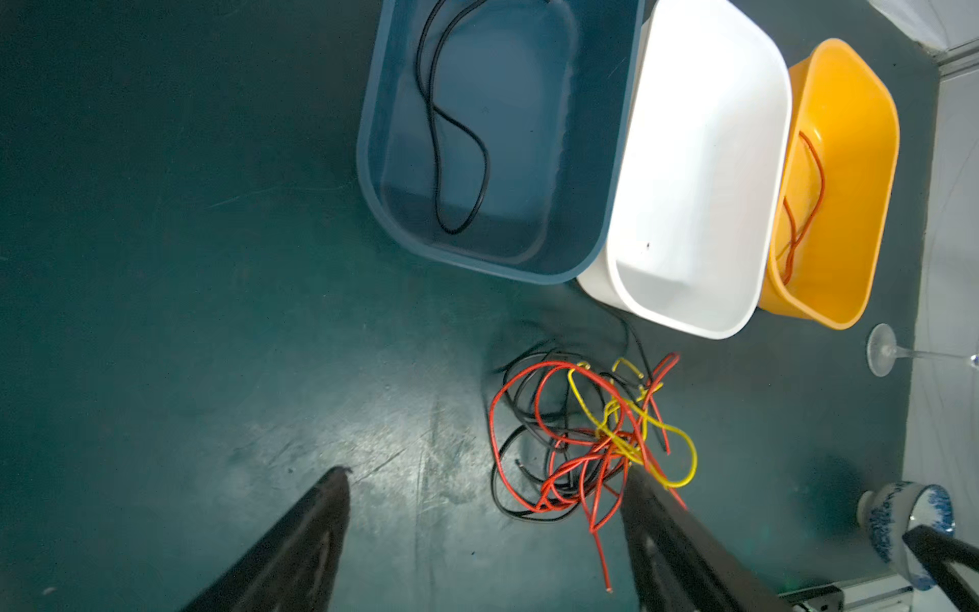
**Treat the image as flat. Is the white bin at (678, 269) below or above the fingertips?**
Above

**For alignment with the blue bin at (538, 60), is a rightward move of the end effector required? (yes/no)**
Yes

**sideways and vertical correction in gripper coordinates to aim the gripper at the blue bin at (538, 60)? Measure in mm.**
Right by 50 millimeters, up by 121 millimeters

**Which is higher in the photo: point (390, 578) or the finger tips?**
The finger tips

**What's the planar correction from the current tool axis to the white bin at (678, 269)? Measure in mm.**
Right by 197 millimeters, down by 44 millimeters

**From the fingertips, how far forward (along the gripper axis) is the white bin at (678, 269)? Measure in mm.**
About 249 millimeters

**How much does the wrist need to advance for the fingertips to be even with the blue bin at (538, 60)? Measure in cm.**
About 26.8 centimeters

